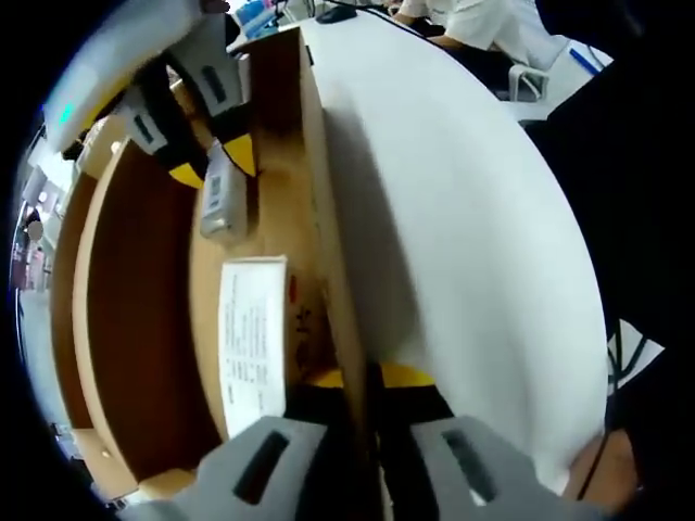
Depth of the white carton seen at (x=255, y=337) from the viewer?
About 7.2 cm.
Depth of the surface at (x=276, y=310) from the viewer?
About 7.4 cm.
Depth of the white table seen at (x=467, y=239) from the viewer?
About 14.4 cm.
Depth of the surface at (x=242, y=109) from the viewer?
About 9.9 cm.
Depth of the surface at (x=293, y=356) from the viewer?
About 8.4 cm.
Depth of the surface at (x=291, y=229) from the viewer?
About 15.1 cm.
